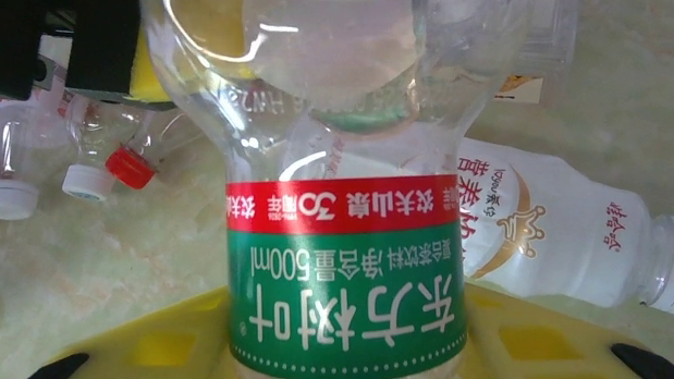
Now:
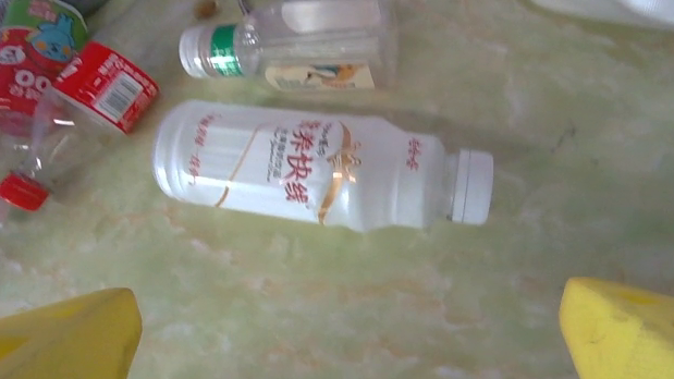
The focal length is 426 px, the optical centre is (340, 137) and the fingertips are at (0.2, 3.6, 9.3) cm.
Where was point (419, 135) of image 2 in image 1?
[613, 192]
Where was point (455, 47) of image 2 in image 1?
[637, 64]
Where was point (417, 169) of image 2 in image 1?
[619, 251]
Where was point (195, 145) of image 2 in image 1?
[327, 172]
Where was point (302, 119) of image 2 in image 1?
[461, 155]
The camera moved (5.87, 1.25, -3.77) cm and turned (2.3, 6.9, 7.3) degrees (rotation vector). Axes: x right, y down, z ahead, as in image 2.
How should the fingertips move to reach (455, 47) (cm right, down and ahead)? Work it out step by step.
In image 1: (637, 64)
Lens distortion: small
Corrected for the turn = (637, 64) rotated by (-2.3, -6.9, -7.3) degrees = (555, 55)
Disparity in x = 555 - 455 = 100 px
Pixels from centre = 555 - 340 = 215 px
Depth = (focal length · move right - pixels from centre · move ahead) / disparity = (426 · 5.87 - 215 · (-3.77)) / 100 = (2500.62 - (-810.55)) / 100 = 3311.17 / 100 = 33.1 cm
Right of the camera = (x - centre x) · depth / focal length = (455 - 340) · 33.1 / 426 = 8.9 cm
Down from the camera = (y - centre y) · depth / focal length = (47 - 137) · 33.1 / 426 = -7.0 cm
From the fingertips = (right, down, depth) - fingertips = (8.9, -7.0, 33.1) - (0.2, 3.6, 9.3) = (8.7, -10.6, 23.8) cm
Between the fingers? no
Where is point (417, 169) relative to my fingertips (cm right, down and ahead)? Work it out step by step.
In image 1: (619, 251)
Lens distortion: small
Corrected for the turn = (619, 251) rotated by (-2.3, -6.9, -7.3) degrees = (565, 230)
Disparity in x = 565 - 417 = 148 px
Pixels from centre = 565 - 340 = 225 px
Depth = (focal length · move right - pixels from centre · move ahead) / disparity = (426 · 5.87 - 225 · (-3.77)) / 148 = (2500.62 - (-848.25)) / 148 = 3348.87 / 148 = 22.6 cm
Right of the camera = (x - centre x) · depth / focal length = (417 - 340) · 22.6 / 426 = 4.1 cm
Down from the camera = (y - centre y) · depth / focal length = (169 - 137) · 22.6 / 426 = 1.7 cm
From the fingertips = (right, down, depth) - fingertips = (4.1, 1.7, 22.6) - (0.2, 3.6, 9.3) = (3.9, -1.9, 13.3) cm
Between the fingers? no
